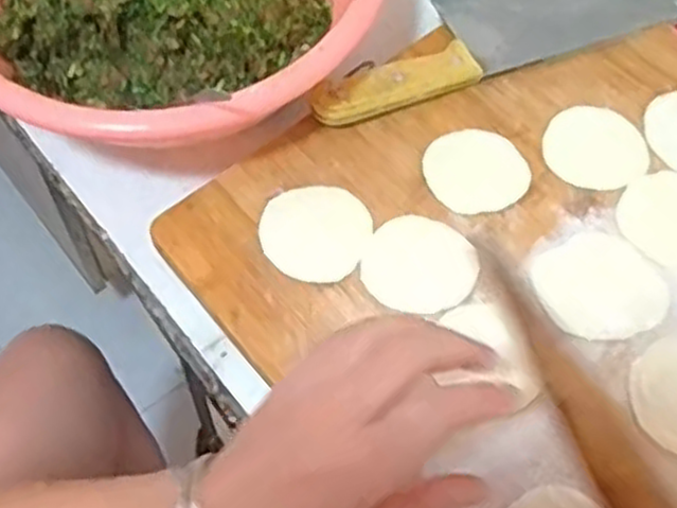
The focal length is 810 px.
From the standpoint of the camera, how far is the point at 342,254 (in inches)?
18.86

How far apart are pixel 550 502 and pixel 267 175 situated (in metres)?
0.242

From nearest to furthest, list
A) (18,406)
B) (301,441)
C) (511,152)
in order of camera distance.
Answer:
(301,441), (511,152), (18,406)

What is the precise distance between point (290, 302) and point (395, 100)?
0.152m

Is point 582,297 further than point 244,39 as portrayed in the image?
No

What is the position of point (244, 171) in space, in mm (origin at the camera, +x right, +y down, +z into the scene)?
(-60, -52, 505)

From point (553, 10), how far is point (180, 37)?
0.845 ft

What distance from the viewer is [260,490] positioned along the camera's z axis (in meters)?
0.320

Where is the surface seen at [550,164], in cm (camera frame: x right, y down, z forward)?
(12.9, -5.5, 51.4)

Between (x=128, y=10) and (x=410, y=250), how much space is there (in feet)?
0.824

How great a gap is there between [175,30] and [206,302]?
0.197 meters

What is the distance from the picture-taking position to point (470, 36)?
547 millimetres

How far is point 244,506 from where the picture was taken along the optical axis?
32.1 cm

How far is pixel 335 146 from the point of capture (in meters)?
0.517

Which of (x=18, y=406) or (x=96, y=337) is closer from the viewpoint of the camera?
(x=18, y=406)

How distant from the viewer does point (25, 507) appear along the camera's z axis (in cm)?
34.1

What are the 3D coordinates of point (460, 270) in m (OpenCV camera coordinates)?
(0.069, 0.009, 0.476)

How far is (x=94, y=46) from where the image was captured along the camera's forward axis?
1.773ft

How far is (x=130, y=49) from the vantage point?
0.545m

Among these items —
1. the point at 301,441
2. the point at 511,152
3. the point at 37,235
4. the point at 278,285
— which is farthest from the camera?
the point at 37,235

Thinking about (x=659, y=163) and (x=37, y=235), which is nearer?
(x=659, y=163)

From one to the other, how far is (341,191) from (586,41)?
0.204 metres

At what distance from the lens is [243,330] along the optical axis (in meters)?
0.454
